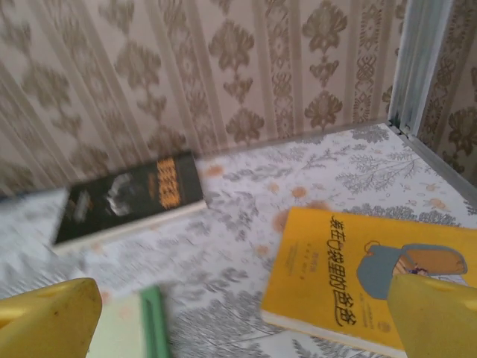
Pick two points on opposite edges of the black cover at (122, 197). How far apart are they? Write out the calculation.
Physical size ≈ 20.2 cm
Opposite edges: (64, 216), (197, 174)
Size in the image = √((197 − 64)² + (216 − 174)²) = 139 px
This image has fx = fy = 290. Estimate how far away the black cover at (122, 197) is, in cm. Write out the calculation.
Depth = focal length × physical size ÷ size in the image = 290 × 20.2 ÷ 139 = 42.1 cm
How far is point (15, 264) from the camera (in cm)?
38.1
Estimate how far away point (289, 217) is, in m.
0.35
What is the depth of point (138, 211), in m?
0.40
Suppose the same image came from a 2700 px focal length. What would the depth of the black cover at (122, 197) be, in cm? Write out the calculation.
Depth = focal length × physical size ÷ size in the image = 2700 × 20.2 ÷ 139 = 392.4 cm
